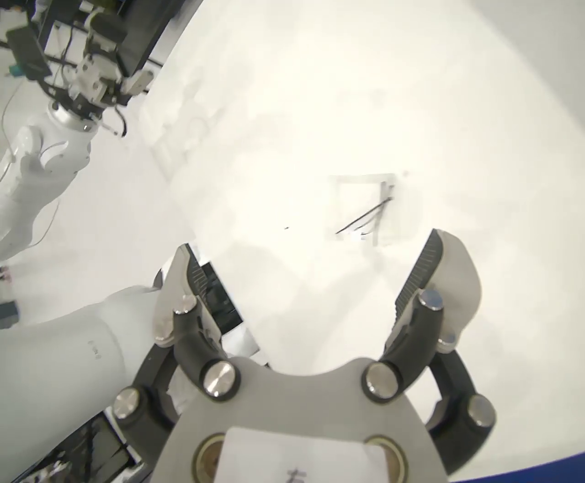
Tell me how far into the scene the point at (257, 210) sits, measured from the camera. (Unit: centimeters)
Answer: 40.6cm from the camera.
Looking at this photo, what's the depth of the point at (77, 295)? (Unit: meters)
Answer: Roughly 2.296m from the viewpoint.
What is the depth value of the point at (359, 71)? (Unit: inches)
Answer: 11.8in or so.
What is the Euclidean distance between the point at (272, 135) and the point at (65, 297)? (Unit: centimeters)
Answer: Close to 353.0cm.
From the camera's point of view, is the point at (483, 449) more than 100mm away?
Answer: yes
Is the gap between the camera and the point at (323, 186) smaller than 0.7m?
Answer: yes
